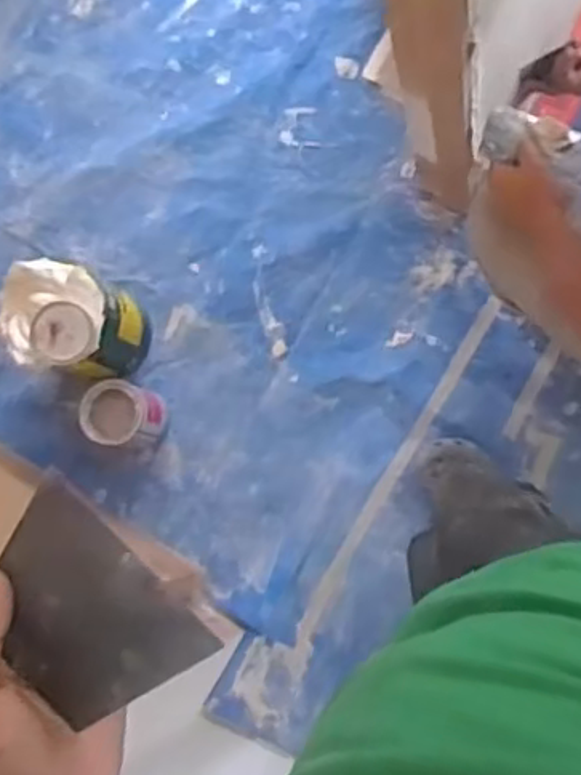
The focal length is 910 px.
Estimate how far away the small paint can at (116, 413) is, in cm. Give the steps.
Endpoints: (77, 413), (166, 413)
Real size ~ 15.4 cm
Size in pixels = 166 - 77 = 89 px
Depth = focal length * real size / size in pixels = 910 * 15.4 / 89 = 157.5 cm
